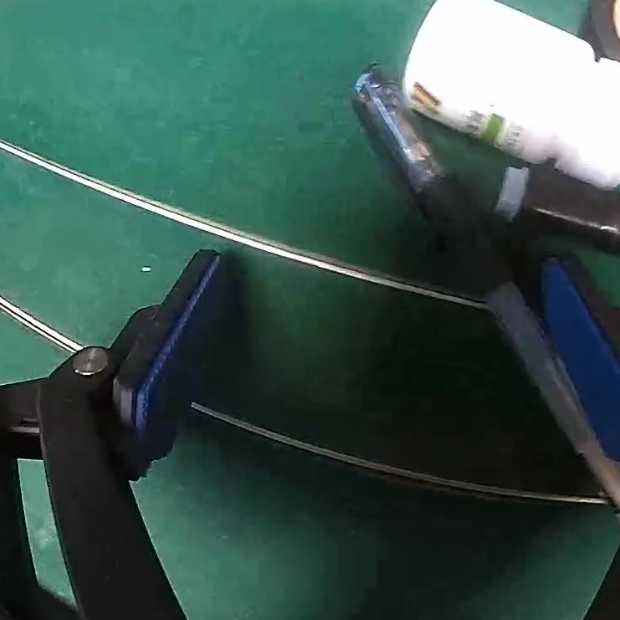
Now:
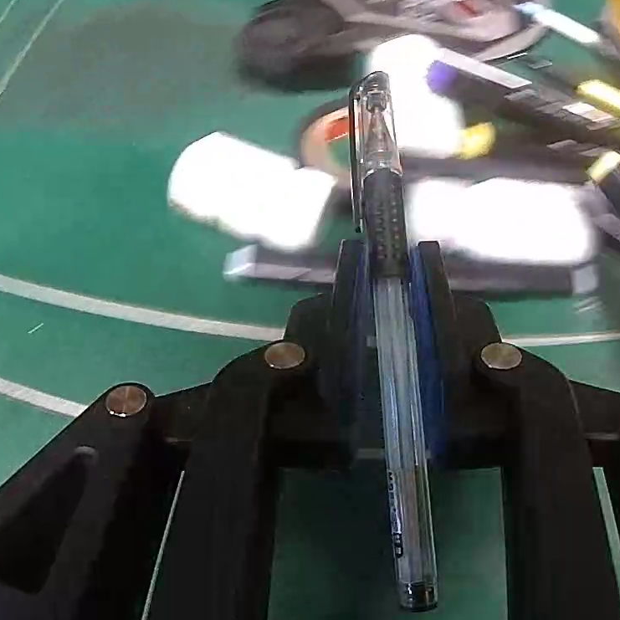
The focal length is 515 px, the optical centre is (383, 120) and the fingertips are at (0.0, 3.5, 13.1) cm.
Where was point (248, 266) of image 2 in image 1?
[519, 199]
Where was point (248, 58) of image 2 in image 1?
out of view
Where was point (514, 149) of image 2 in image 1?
out of view
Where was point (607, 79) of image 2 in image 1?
out of view
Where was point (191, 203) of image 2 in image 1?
[444, 94]
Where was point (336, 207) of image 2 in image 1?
out of view
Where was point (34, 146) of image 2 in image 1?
out of view
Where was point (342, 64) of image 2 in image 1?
out of view
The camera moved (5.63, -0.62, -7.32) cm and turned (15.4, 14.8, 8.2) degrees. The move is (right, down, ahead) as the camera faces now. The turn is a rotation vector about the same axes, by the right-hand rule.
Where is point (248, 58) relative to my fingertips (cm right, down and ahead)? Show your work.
In image 1: out of view, so can't triangulate
Depth by eye ≈ 24.7 cm
Right of the camera = (x - centre x) * depth / focal length = (248 - 383) * 24.7 / 515 = -6.5 cm
Down from the camera = (y - centre y) * depth / focal length = (58 - 120) * 24.7 / 515 = -3.0 cm
From the fingertips = (right, down, depth) - fingertips = (-6.5, -3.0, 24.7) - (0.0, 3.5, 13.1) = (-6.5, -6.5, 11.6) cm
Between the fingers? no
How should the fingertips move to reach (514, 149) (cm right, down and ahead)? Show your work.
In image 1: out of view, so can't triangulate
Depth by eye ≈ 20.6 cm
Right of the camera ≈ 5.4 cm
Down from the camera ≈ 1.2 cm
From the fingertips = (right, down, depth) - fingertips = (5.4, 1.2, 20.6) - (0.0, 3.5, 13.1) = (5.4, -2.3, 7.5) cm
Between the fingers? no
